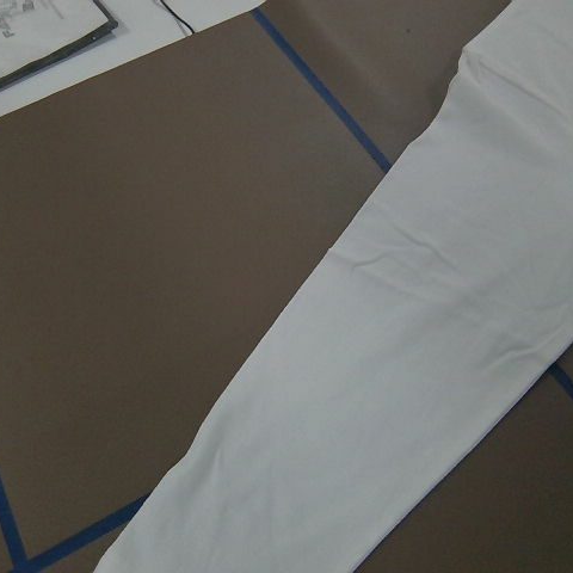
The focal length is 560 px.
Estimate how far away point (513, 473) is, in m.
0.385
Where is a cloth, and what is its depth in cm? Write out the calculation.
Pixel: (487, 247)
Endpoints: (324, 259), (518, 397)
Size in pixels = sqrt((518 - 324)^2 + (397 - 259)^2) = 238 px
Physical size: about 18.0 cm
Depth = focal length * physical size / size in pixels = 560 * 18.0 / 238 = 42.4 cm
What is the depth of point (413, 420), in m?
0.404
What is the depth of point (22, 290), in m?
0.466
